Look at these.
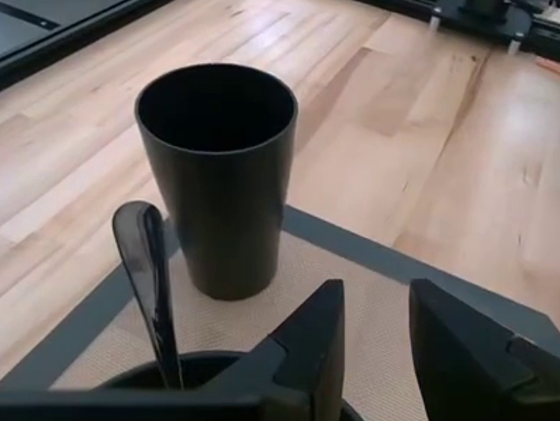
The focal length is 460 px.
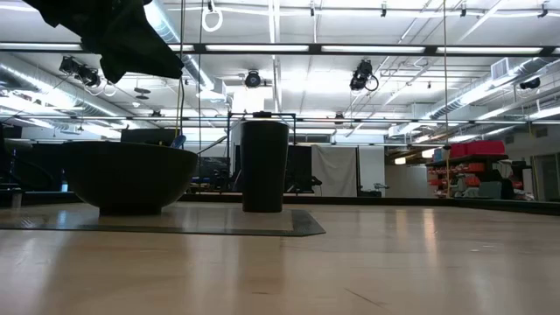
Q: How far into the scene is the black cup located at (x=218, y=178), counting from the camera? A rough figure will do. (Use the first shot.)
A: 0.21 meters
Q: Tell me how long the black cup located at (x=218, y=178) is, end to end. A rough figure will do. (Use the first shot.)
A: 0.14 meters
